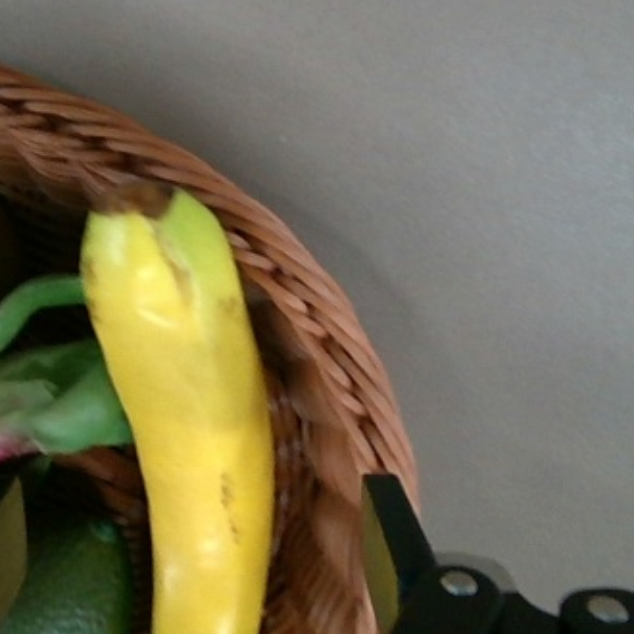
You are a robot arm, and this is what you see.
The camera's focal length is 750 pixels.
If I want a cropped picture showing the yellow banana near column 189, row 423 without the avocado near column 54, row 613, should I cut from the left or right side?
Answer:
Left.
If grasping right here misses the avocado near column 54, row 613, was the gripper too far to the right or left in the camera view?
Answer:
Right.
